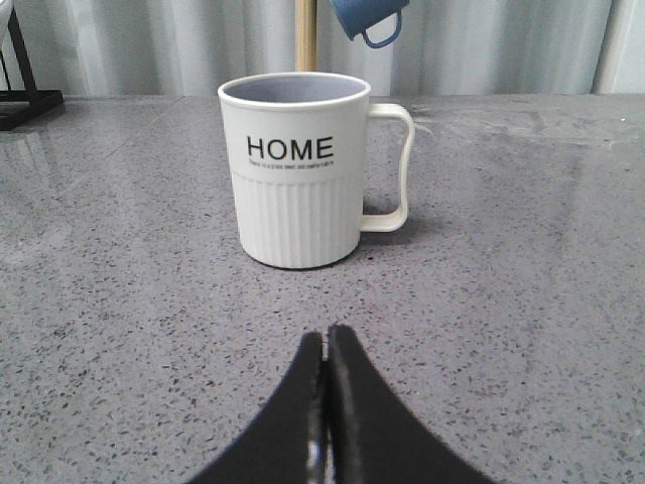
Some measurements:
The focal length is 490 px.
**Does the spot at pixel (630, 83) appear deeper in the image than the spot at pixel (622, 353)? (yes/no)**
yes

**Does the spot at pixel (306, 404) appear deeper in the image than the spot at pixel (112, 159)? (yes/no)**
no

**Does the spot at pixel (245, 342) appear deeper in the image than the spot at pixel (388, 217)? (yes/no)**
no

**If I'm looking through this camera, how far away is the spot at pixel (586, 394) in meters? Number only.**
0.196

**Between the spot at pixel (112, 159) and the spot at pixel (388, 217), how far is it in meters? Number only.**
0.280

